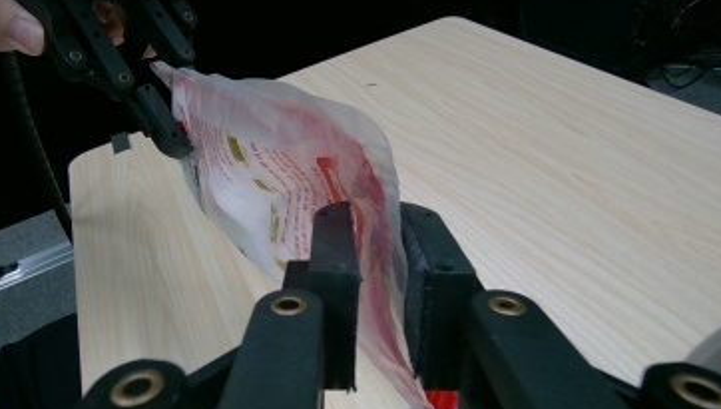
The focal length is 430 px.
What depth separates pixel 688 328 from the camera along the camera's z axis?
28.2 centimetres

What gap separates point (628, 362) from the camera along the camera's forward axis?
26.9 cm

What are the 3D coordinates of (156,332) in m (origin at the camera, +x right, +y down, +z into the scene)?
(-0.156, 0.097, 0.319)

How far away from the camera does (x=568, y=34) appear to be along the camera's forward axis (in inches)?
57.12

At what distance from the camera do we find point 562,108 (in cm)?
46.7

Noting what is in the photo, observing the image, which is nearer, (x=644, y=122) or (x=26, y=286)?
(x=644, y=122)

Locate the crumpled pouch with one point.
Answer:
(263, 160)

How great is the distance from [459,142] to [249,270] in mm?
241

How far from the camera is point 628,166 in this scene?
0.394 m

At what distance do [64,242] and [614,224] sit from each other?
4.764 ft

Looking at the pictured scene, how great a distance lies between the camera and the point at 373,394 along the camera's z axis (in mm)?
270

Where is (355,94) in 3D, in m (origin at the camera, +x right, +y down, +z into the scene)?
(-0.007, -0.135, 0.538)

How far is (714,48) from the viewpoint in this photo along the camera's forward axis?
63.16 inches

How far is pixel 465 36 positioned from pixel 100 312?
556mm

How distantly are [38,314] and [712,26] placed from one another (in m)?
2.332

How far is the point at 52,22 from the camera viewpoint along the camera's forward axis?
0.628 feet

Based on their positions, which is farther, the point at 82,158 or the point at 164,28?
the point at 82,158

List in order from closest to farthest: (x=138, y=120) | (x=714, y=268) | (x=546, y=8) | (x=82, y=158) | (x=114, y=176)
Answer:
(x=138, y=120), (x=714, y=268), (x=114, y=176), (x=82, y=158), (x=546, y=8)
